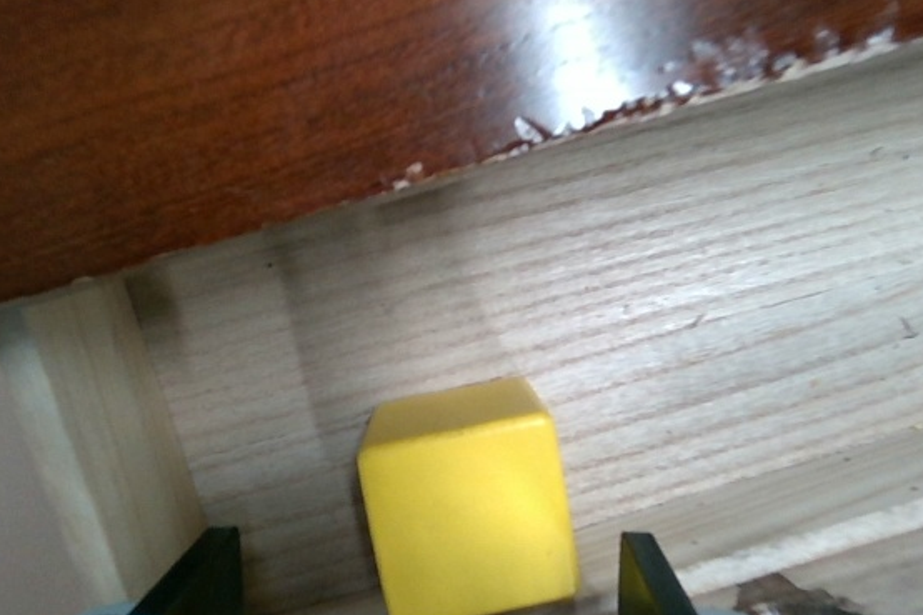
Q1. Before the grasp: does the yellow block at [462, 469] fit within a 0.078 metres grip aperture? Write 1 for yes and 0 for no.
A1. 1

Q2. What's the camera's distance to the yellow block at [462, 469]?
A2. 0.164 metres, roughly.

